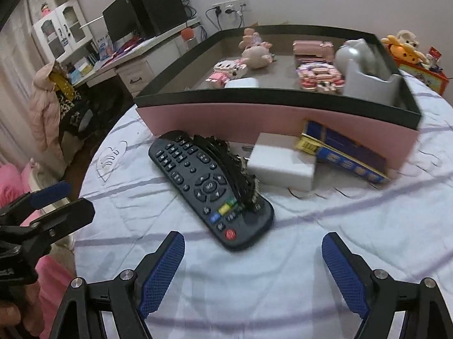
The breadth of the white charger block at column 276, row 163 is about five centimetres.
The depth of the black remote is sixteen centimetres.
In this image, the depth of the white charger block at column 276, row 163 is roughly fourteen centimetres.
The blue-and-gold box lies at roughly thirteen centimetres from the camera.
